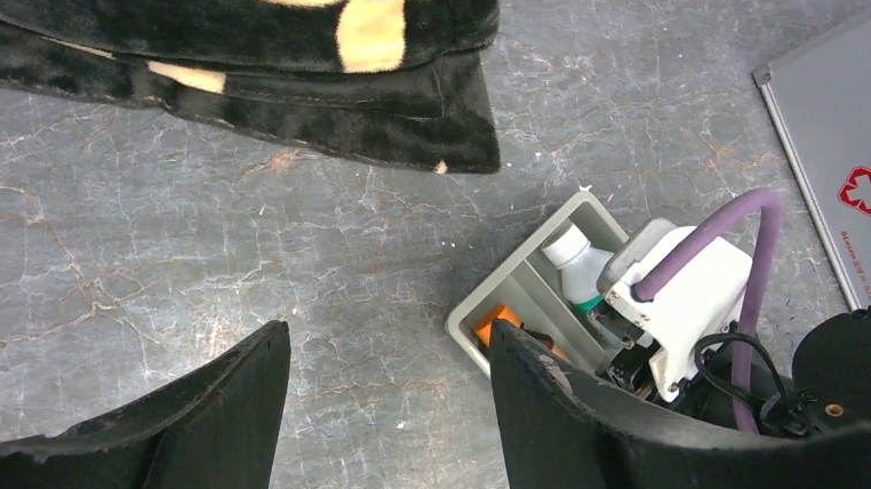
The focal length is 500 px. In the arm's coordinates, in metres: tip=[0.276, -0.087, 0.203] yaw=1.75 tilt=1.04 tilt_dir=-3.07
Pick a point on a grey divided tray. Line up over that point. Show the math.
Grey divided tray: pixel (522, 285)
Where the gripper would land: (337, 338)
Gap right in the image ≈ 0.134 m
Gap up in the image ≈ 0.039 m
Image right, in the arm's axes = (cos(yaw), sin(yaw)) = (cos(1.75), sin(1.75)) = (-0.178, 0.984)
Image up, in the arm's axes = (-sin(yaw), cos(yaw)) = (-0.984, -0.178)
Move = gap right * image right + gap up * image up = 0.134 * (-0.178, 0.984) + 0.039 * (-0.984, -0.178) = (-0.062, 0.125) m
Target = tip + move = (0.276, -0.087) + (-0.062, 0.125) = (0.214, 0.038) m
Distance to move = sqrt((-0.062)^2 + 0.125^2) = 0.140 m
Already lined up (within 0.02 m)? 0.140 >= 0.02, so no
